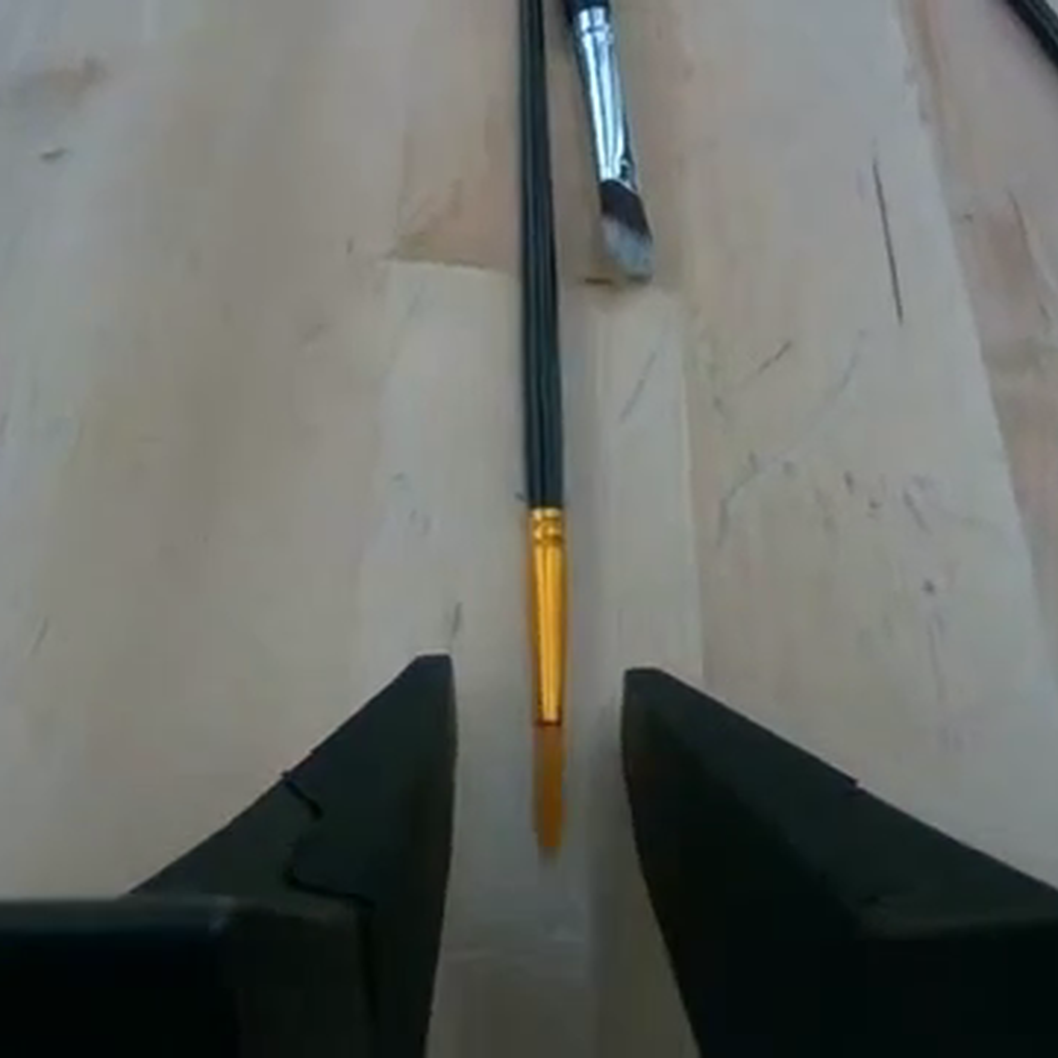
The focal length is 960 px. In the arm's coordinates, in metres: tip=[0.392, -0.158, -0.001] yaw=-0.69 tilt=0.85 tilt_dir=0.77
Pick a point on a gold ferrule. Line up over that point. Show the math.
Gold ferrule: pixel (542, 603)
Going straight down, the gripper lands at: (540, 703)
Offset right in the image ≈ -0.003 m
Offset up in the image ≈ 0.005 m
Image right, in the arm's axes = (cos(yaw), sin(yaw)) = (cos(-0.69), sin(-0.69)) = (0.771, -0.637)
Image up, in the arm's axes = (-sin(yaw), cos(yaw)) = (0.637, 0.771)
Move = offset right × image right + offset up × image up = -0.003 × (0.771, -0.637) + 0.005 × (0.637, 0.771) = (0.001, 0.006) m
Target = tip + move = (0.392, -0.158) + (0.001, 0.006) = (0.393, -0.152) m
Distance to move = √(0.001² + 0.006²) = 0.006 m
Lined up before moving (within 0.02 m)? 0.006 < 0.02, so yes
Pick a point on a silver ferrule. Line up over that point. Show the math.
Silver ferrule: pixel (606, 119)
Going straight down, the gripper lands at: (540, 703)
Offset right in the image ≈ 0.008 m
Offset up in the image ≈ 0.072 m
Image right, in the arm's axes = (cos(yaw), sin(yaw)) = (cos(-0.69), sin(-0.69)) = (0.771, -0.637)
Image up, in the arm's axes = (-sin(yaw), cos(yaw)) = (0.637, 0.771)
Move = offset right × image right + offset up × image up = 0.008 × (0.771, -0.637) + 0.072 × (0.637, 0.771) = (0.052, 0.050) m
Target = tip + move = (0.392, -0.158) + (0.052, 0.050) = (0.444, -0.108) m
Distance to move = √(0.052² + 0.050²) = 0.072 m
Lined up before moving (within 0.02 m)? 0.072 ≥ 0.02, so no
